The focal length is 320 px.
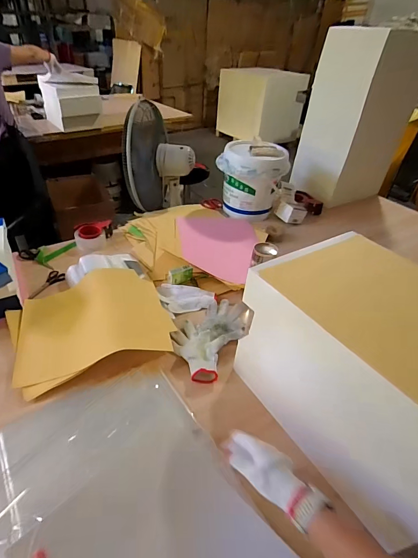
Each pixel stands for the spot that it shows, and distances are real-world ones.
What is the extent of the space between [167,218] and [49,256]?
1.507 feet

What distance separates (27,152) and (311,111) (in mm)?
1464

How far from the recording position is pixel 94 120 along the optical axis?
2225 mm

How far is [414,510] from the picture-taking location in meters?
0.44

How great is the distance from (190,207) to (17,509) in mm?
1126

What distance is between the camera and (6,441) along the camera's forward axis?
1.887 ft

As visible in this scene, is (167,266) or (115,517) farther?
(167,266)

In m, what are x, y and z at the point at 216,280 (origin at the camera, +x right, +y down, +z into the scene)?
(0.019, 0.007, 0.989)

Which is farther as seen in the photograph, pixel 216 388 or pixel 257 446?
pixel 216 388

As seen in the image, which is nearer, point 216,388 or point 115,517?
point 115,517

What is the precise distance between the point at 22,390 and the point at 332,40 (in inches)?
62.42

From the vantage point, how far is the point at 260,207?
4.385 ft

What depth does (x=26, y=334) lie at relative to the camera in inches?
29.67

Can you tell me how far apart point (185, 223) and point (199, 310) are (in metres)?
0.44

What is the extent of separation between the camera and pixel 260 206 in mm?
1336

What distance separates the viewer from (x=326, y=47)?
4.373ft

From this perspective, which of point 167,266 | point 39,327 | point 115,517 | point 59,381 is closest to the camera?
point 115,517

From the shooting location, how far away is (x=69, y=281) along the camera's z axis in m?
0.93

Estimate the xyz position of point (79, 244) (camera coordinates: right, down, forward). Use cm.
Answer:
(-45.8, -11.9, 110.1)

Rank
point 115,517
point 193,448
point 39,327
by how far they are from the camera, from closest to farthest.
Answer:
1. point 115,517
2. point 193,448
3. point 39,327

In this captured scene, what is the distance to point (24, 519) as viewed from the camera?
0.47 m

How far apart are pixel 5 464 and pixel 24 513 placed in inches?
3.99

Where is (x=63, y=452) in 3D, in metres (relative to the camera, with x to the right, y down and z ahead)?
(-0.282, 0.335, 0.576)
